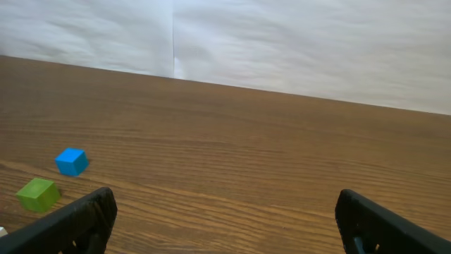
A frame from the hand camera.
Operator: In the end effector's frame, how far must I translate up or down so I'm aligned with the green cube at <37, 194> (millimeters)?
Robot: It's 112 mm down.
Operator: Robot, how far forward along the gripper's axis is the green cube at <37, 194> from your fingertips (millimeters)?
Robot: 115 mm along the approach axis.
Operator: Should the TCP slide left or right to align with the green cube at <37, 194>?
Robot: Left, judging by the image.
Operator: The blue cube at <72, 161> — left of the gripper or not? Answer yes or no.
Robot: yes
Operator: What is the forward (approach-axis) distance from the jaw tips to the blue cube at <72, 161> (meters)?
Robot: 0.176 m or so.
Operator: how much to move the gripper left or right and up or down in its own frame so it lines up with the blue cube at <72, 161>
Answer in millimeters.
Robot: You'd move 210 mm left and 113 mm down.
